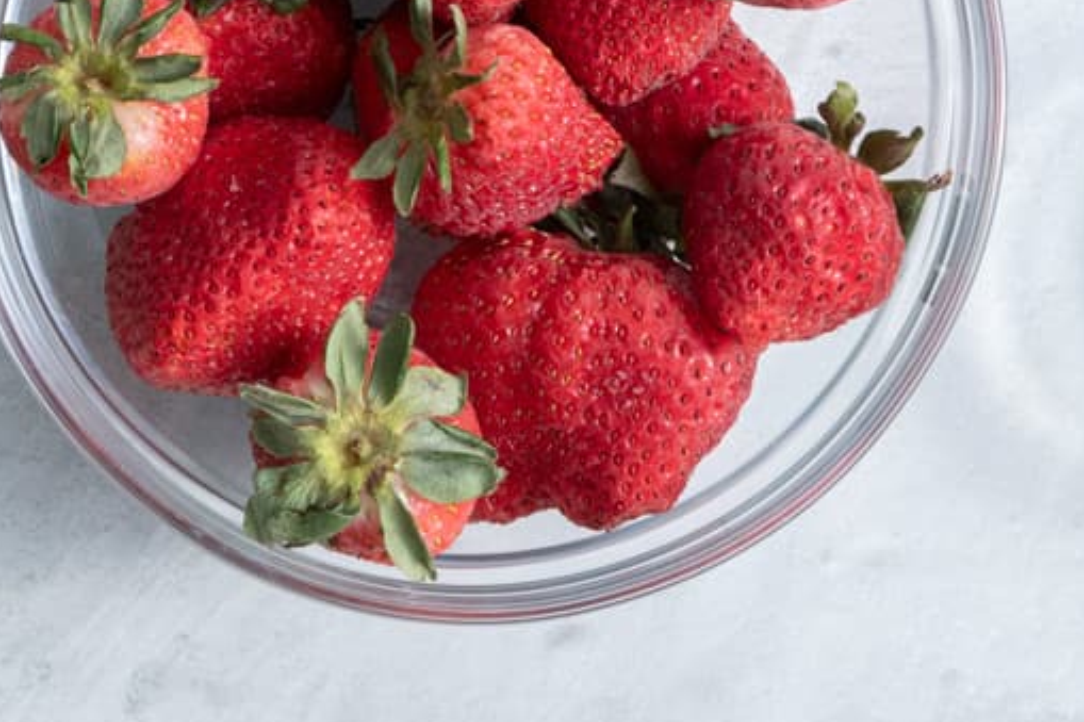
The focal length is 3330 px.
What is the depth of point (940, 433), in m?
0.631
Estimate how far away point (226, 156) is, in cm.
55.2
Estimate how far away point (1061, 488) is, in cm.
63.5
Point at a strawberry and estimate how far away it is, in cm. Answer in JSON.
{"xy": [584, 373], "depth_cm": 54.9}
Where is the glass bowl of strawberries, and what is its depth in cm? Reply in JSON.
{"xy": [475, 96], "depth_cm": 53.3}
